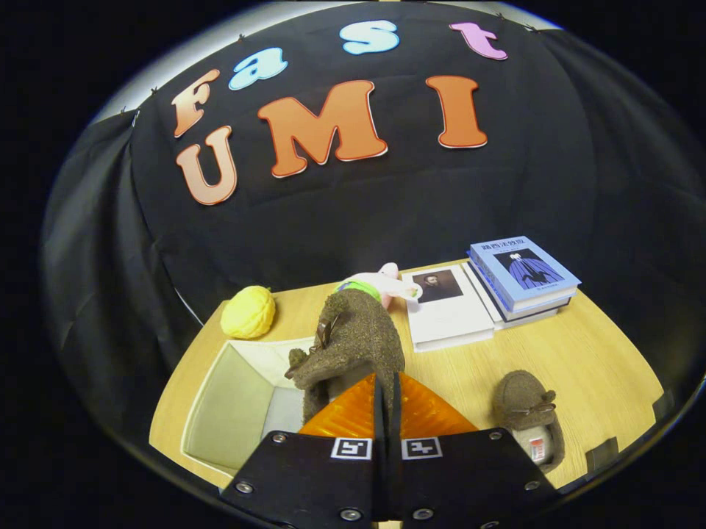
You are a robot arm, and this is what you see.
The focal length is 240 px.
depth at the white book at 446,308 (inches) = 18
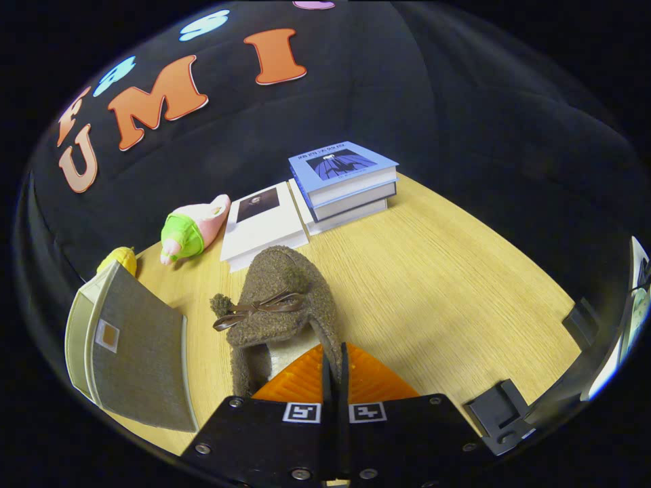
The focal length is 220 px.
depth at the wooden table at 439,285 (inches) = 10
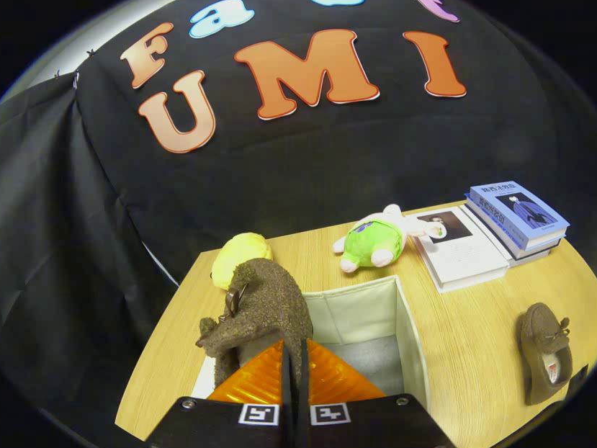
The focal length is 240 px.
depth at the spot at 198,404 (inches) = 2
